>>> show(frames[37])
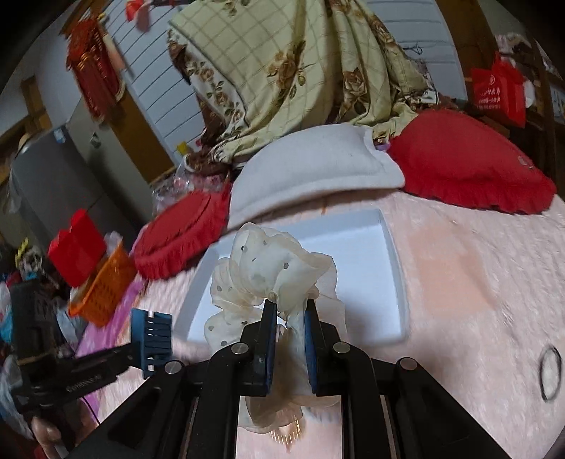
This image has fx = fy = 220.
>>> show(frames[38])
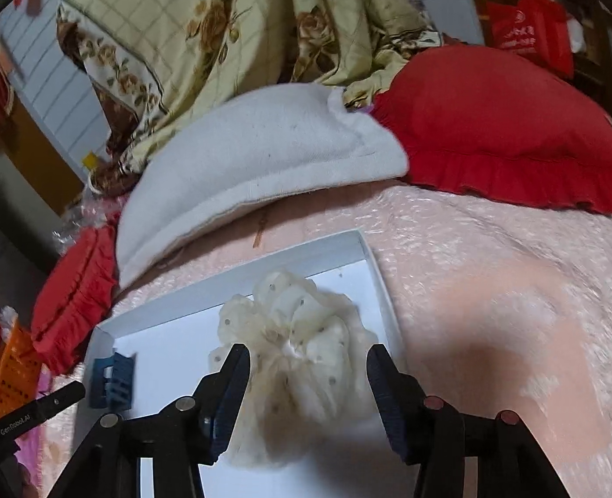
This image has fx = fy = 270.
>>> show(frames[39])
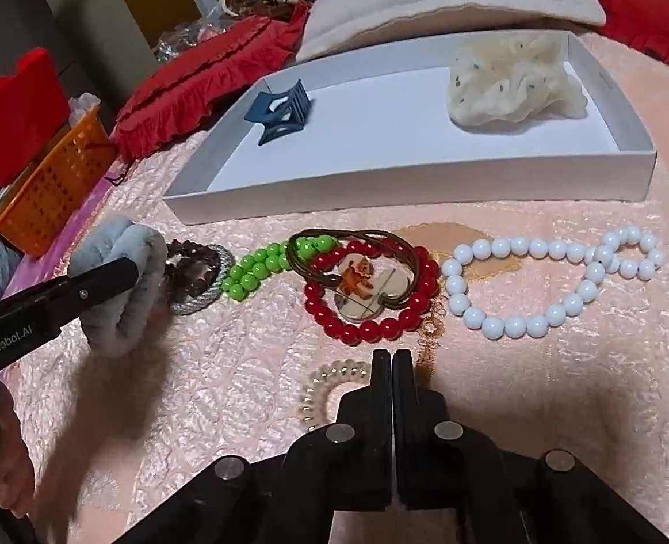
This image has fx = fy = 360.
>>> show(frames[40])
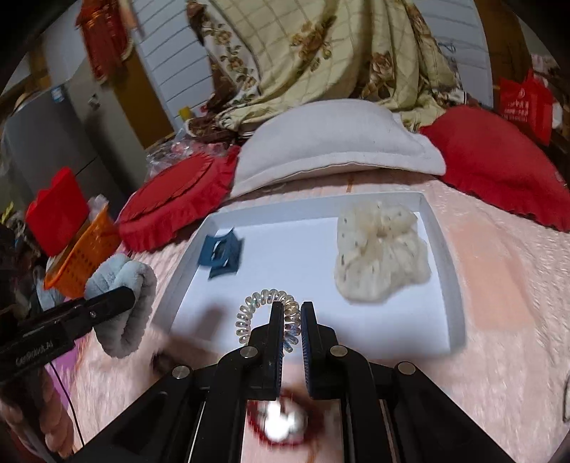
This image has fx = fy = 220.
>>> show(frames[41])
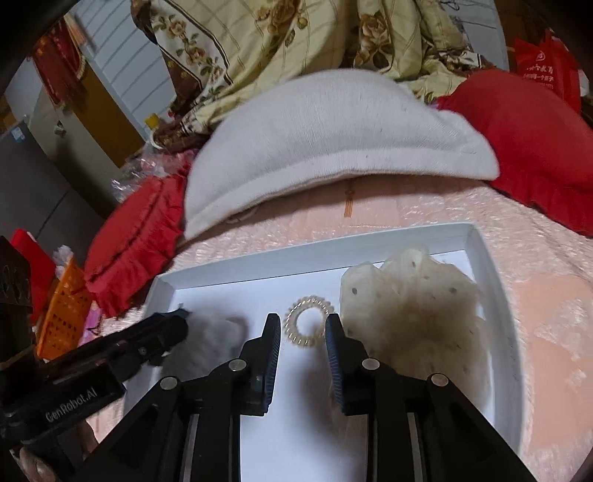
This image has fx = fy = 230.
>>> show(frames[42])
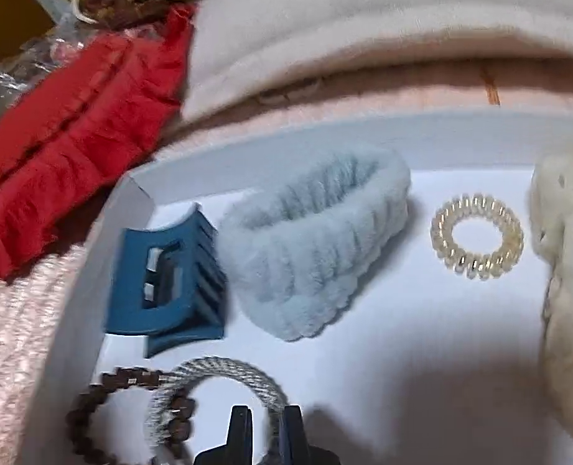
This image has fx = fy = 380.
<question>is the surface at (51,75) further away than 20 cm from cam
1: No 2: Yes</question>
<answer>2</answer>
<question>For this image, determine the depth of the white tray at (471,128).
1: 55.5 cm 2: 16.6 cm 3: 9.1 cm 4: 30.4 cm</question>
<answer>2</answer>
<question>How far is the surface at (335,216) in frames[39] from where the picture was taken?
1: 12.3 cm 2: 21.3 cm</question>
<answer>2</answer>
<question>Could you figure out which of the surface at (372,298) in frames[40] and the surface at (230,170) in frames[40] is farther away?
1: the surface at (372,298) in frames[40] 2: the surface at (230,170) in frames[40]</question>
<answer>2</answer>
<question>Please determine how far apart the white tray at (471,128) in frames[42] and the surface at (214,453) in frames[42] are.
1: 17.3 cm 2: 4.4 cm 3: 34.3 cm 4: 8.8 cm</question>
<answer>1</answer>
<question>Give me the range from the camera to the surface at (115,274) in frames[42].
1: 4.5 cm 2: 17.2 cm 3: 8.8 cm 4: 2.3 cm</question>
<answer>2</answer>
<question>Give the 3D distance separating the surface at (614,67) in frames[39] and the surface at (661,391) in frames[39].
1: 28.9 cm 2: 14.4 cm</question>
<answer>1</answer>
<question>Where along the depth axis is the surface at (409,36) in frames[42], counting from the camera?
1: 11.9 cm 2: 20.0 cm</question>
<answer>2</answer>
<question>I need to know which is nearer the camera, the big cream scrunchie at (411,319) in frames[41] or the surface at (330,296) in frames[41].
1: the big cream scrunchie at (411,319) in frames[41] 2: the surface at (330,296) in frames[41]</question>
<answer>1</answer>
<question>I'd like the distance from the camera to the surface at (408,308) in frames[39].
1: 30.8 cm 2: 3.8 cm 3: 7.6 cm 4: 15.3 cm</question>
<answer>4</answer>
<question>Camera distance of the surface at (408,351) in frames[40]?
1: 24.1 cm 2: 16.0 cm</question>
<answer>2</answer>
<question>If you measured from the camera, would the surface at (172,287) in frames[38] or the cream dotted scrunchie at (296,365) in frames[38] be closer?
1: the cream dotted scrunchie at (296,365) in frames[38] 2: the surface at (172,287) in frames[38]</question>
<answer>1</answer>
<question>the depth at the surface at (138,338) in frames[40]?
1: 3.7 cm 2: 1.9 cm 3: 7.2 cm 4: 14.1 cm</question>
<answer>4</answer>
